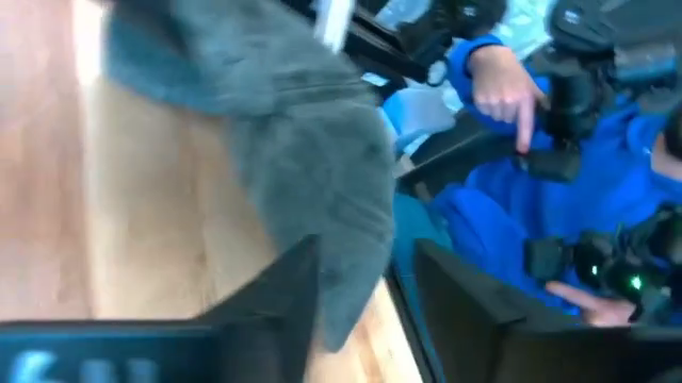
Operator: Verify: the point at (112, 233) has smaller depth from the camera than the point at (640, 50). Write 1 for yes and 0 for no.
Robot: 1
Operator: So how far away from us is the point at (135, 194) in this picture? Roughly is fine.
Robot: 17 centimeters
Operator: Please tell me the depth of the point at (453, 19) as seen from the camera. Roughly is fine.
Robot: 48 centimeters
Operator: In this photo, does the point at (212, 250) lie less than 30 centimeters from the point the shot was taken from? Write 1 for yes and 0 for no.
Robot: 1
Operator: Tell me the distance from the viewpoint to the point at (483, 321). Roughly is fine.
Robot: 7 centimeters
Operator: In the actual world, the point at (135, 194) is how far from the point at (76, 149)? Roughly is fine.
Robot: 3 centimeters
